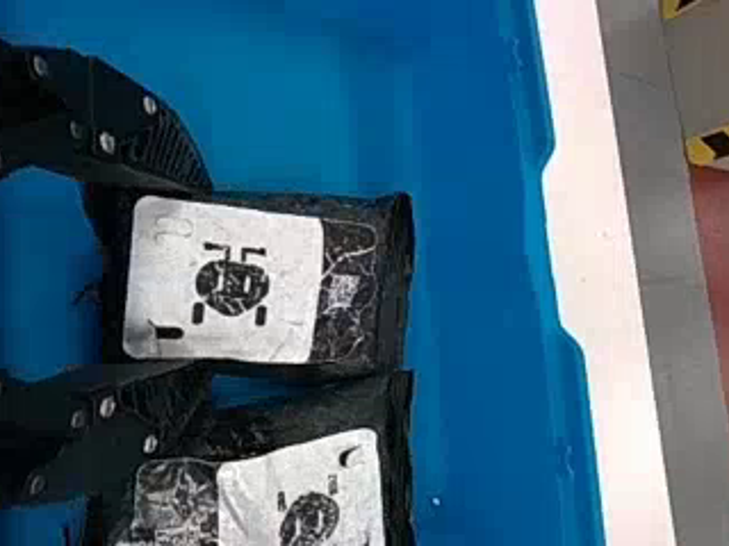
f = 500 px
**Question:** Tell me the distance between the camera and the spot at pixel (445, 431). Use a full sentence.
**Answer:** The spot at pixel (445, 431) appears at a camera distance of 24.9 centimetres.

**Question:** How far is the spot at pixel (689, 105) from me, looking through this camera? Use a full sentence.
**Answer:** Measured from the camera, the spot at pixel (689, 105) is 194.5 centimetres away.

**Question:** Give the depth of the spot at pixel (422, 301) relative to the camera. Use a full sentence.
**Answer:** The z-distance from the camera to the spot at pixel (422, 301) is 26.0 centimetres.

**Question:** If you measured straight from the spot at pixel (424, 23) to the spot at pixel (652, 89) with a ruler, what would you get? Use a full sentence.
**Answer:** Taking depth into account, the spot at pixel (424, 23) and the spot at pixel (652, 89) are 206.7 centimetres apart.

